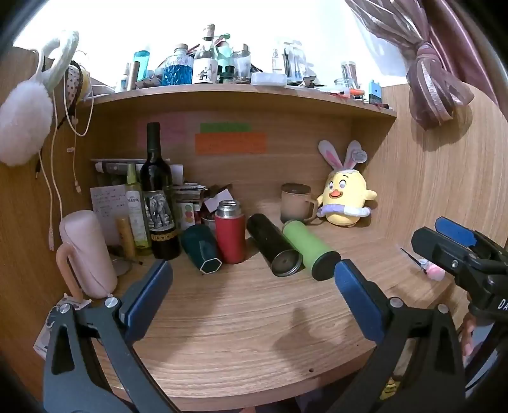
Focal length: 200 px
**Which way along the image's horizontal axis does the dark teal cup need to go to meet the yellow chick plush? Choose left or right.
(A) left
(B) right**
B

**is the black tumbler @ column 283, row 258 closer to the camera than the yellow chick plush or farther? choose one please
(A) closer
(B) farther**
A

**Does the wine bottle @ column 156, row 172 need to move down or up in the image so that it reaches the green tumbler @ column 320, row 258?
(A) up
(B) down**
B

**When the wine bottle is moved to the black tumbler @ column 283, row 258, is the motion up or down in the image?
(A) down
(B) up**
A

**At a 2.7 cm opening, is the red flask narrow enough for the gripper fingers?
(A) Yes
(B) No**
B

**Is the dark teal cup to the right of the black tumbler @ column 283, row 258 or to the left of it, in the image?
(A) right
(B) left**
B

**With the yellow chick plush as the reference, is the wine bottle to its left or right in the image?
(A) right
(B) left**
B

